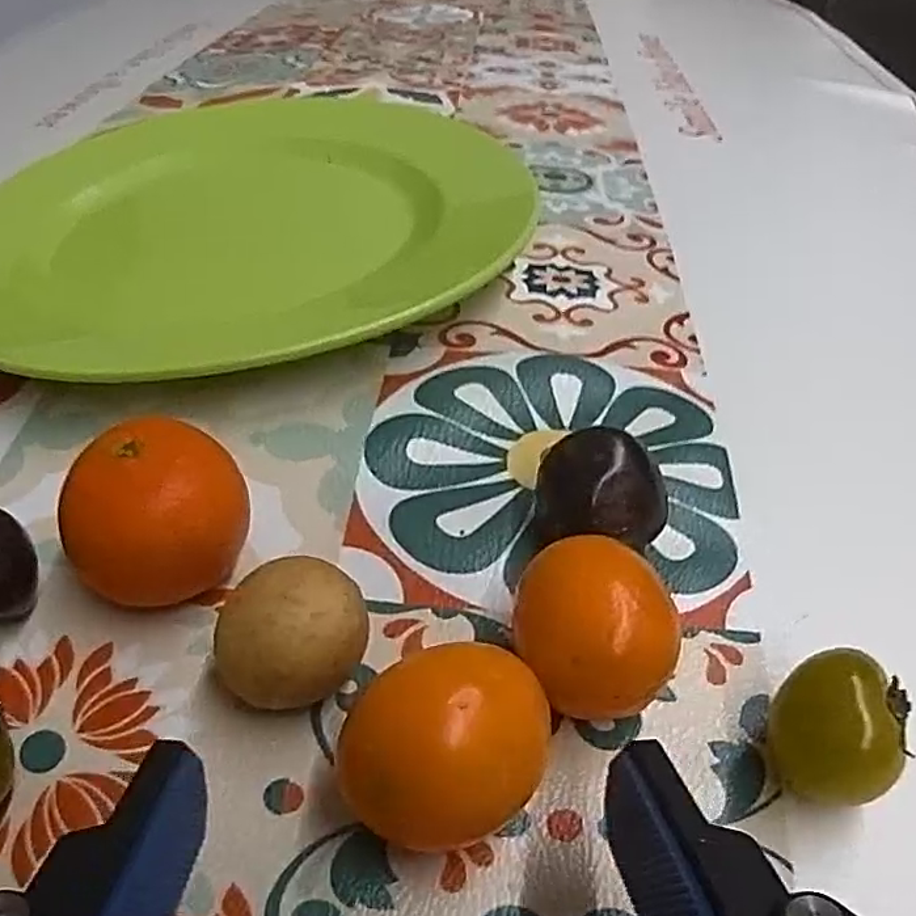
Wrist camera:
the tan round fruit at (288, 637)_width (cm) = 2.7
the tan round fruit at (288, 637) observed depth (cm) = 13.5
